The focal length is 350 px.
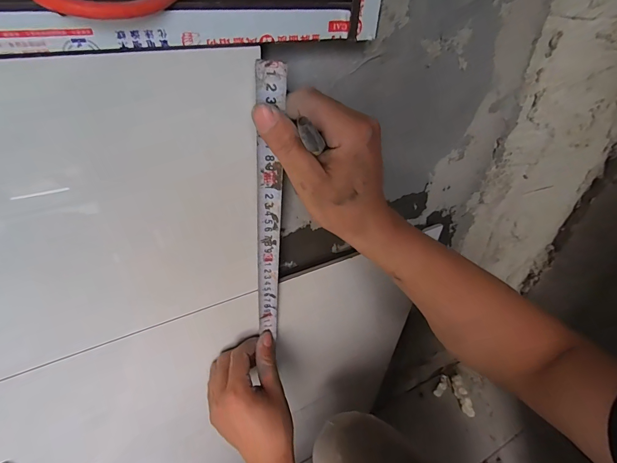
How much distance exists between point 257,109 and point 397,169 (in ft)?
0.82

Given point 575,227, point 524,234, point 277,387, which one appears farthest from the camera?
point 575,227

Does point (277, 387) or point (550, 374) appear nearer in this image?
point (550, 374)

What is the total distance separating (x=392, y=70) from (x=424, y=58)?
4.5 cm

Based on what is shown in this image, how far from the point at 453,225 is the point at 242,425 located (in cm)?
46.4

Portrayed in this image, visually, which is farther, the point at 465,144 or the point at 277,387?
the point at 465,144

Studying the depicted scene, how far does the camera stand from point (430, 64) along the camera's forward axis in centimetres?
38.0

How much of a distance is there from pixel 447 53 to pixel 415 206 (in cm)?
21.4

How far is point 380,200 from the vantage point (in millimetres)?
308

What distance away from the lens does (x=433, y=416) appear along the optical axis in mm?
1086

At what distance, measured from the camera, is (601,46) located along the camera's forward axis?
1.733 feet

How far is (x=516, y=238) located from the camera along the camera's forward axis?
809mm

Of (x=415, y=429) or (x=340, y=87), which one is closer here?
(x=340, y=87)

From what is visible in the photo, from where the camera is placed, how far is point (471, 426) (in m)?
1.06

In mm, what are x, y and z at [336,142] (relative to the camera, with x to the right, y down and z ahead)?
(22, -69, 274)

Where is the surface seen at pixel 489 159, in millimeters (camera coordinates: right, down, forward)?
(287, -115, 563)

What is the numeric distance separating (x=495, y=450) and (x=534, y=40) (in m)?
1.08

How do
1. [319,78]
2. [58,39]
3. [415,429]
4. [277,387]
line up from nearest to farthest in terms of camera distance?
1. [58,39]
2. [319,78]
3. [277,387]
4. [415,429]

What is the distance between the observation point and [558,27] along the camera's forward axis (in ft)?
1.49

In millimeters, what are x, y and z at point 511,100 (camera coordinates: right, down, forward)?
(284, -184, 496)

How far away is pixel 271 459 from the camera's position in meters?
0.40

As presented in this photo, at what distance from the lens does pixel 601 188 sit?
0.82 meters

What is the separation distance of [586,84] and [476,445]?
98.5cm
